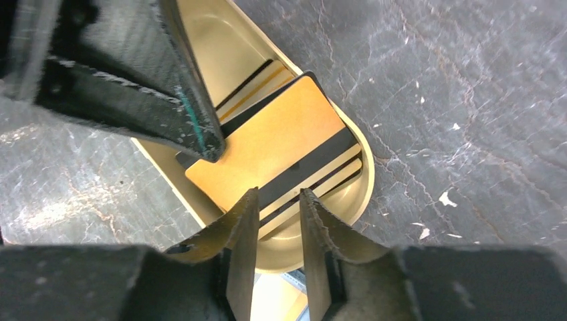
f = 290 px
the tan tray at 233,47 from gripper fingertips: 121 millimetres.
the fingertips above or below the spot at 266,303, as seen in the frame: Above.
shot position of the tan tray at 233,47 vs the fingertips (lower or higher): Higher.
